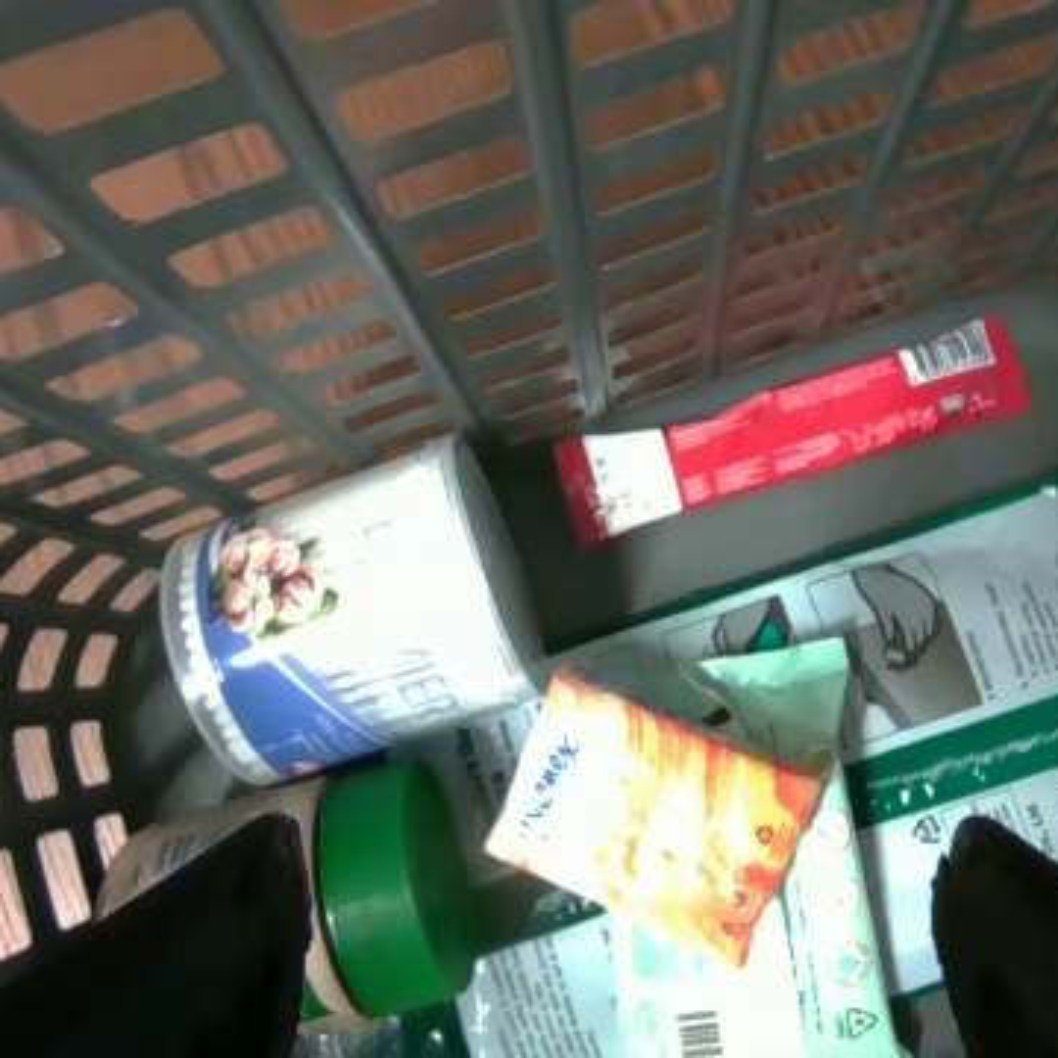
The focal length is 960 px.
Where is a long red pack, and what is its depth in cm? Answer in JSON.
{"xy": [944, 383], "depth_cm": 31.4}
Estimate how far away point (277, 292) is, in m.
0.17
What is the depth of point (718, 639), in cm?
29.7
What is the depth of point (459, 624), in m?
0.24
